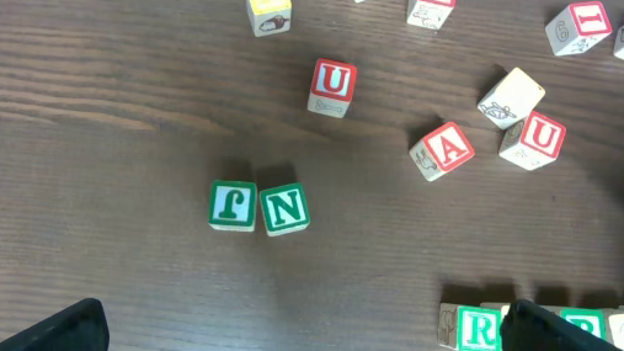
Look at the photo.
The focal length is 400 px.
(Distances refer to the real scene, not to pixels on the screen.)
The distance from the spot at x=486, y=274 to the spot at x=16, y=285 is 0.336 meters.
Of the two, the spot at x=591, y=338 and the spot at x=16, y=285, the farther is the spot at x=16, y=285.
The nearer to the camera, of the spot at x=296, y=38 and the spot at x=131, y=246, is the spot at x=131, y=246.
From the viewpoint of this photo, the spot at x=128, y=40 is 0.317 meters away.
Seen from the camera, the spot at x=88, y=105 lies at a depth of 0.301 meters.
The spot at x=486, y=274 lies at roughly 0.302 meters from the camera.
